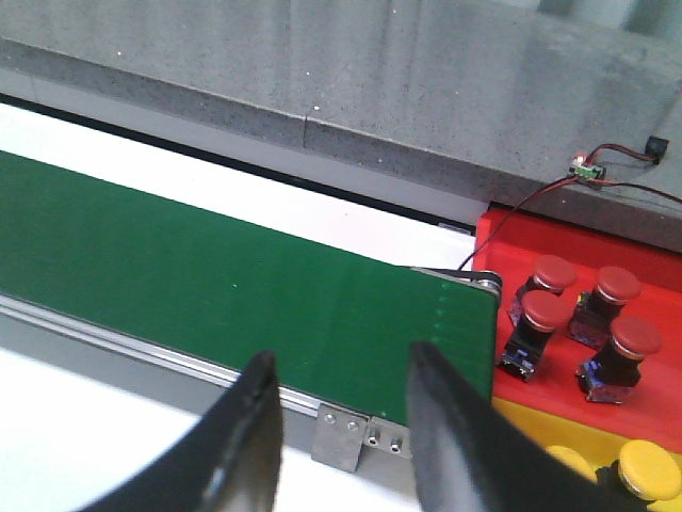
Which has the larger distance to the camera, point (578,275) or point (118,275)? -> Point (578,275).
Can you tell how far point (401,54) is from the camera? -> About 74.0 cm.
Tell me whether point (666,219) is closer to the camera than point (31,425). (yes/no) -> No.
